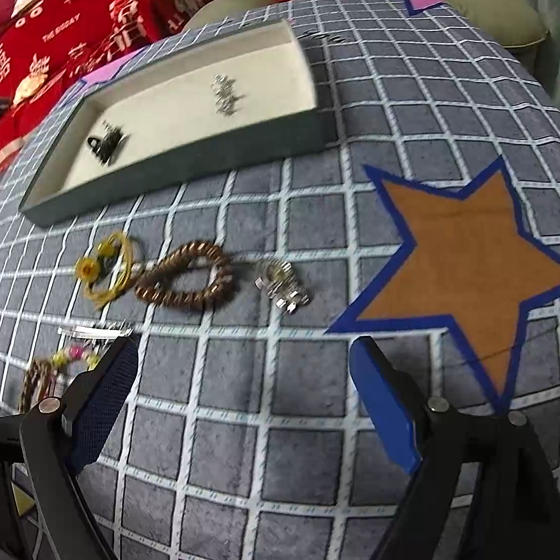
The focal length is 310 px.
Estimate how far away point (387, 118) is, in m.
0.192
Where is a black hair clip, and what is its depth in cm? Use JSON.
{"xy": [105, 147], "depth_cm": 27.4}
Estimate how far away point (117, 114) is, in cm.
34.0
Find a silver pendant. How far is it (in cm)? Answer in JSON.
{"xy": [276, 280], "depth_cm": 16.1}
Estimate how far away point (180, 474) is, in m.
0.128
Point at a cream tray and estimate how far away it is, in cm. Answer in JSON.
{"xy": [276, 128], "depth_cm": 18.1}
